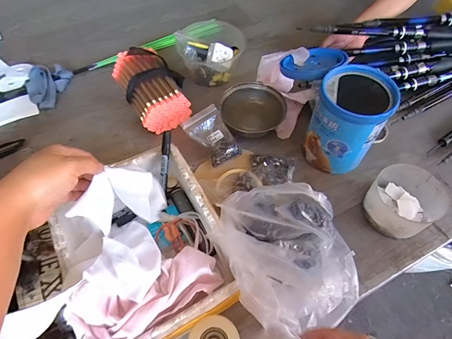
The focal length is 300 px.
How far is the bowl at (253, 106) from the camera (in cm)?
68.4
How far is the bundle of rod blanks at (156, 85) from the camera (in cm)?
70.6
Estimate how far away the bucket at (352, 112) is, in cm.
58.1
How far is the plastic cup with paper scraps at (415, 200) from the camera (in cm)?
54.7
